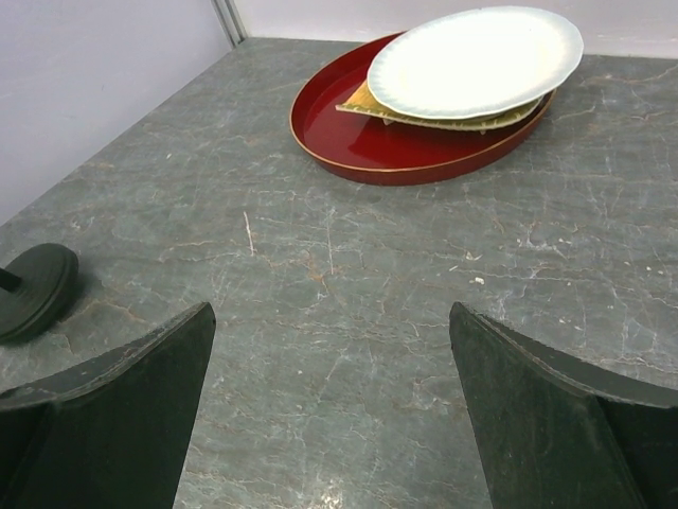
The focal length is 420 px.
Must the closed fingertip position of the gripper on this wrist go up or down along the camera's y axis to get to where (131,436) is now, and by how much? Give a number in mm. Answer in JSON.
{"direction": "down", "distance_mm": 19}

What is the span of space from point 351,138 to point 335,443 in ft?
1.10

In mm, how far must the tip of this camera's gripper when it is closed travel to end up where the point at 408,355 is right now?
168

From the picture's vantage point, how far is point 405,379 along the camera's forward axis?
0.29m

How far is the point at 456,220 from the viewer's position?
0.37 m

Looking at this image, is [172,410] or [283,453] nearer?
[172,410]

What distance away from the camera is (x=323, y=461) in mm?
267

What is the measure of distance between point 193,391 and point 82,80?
709 millimetres

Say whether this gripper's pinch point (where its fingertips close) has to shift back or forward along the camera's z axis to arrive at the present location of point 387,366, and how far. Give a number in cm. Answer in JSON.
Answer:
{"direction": "forward", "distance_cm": 14.9}

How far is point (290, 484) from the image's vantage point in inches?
10.36

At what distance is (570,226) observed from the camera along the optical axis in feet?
1.10

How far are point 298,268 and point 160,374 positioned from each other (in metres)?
0.28

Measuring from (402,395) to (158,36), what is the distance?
2.437 feet

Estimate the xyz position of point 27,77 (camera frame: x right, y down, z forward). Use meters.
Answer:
(-0.449, -0.257, 0.594)

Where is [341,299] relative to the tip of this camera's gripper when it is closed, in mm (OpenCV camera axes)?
(6, 16, 197)

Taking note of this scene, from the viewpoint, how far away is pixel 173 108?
667 mm

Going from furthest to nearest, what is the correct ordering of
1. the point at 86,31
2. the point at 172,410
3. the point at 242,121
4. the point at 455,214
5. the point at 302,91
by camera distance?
1. the point at 86,31
2. the point at 242,121
3. the point at 302,91
4. the point at 455,214
5. the point at 172,410

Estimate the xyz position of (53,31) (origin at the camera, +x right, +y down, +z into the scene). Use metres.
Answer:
(-0.417, -0.329, 0.603)

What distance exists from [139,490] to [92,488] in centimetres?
2.0

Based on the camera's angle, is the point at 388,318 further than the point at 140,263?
No

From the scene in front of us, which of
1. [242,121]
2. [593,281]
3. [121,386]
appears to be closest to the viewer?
[121,386]

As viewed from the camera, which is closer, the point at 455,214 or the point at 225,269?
the point at 455,214

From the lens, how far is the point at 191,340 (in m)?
0.13

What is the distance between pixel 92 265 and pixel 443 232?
37.9cm

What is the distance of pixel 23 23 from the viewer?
574 mm

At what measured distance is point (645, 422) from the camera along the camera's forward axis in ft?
0.18

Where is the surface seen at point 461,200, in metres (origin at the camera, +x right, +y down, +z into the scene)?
(0.115, -0.050, 0.383)
